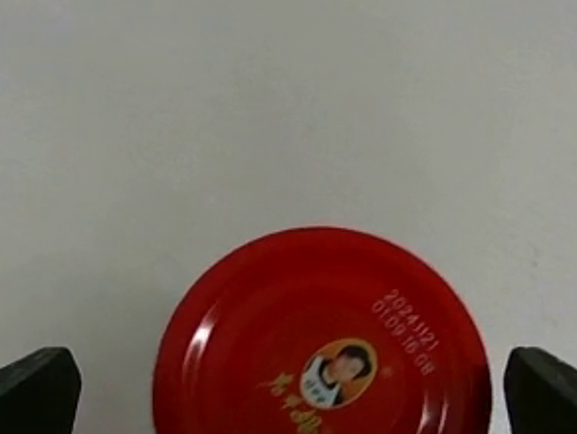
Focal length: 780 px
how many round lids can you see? there is one round lid.
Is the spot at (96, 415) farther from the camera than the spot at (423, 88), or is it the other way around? The spot at (423, 88).
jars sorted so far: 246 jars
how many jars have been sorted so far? 246 jars have been sorted so far.
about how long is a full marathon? a marathon is about 42.2 kilometres long.
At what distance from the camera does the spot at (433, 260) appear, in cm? Its depth is about 29.2 centimeters.
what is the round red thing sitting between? the two black gripper fingers
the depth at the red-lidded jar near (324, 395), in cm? Around 14.4 centimeters.
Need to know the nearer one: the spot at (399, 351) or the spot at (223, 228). The closer one is the spot at (399, 351).
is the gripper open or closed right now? the gripper is open.
